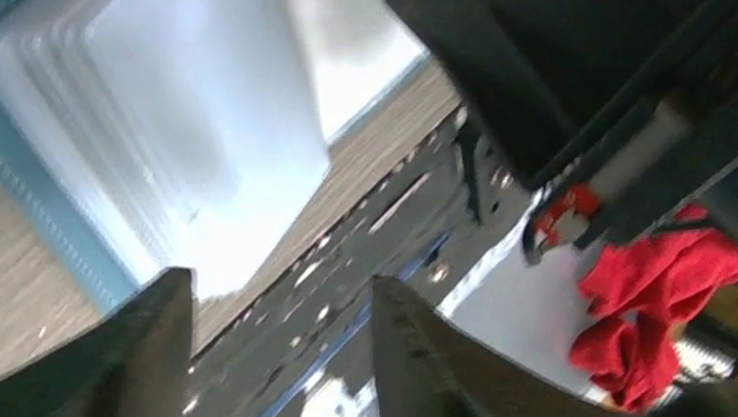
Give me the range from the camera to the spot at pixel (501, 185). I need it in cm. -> approx. 33.6 centimetres
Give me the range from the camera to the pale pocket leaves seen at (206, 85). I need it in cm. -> approx. 15.9 centimetres
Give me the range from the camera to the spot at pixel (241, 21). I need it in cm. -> approx. 16.4 centimetres
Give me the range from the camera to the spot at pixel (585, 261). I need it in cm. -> approx. 51.1 centimetres
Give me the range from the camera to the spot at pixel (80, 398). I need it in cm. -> approx. 7.5 centimetres
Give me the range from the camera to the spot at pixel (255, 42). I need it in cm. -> approx. 17.1 centimetres
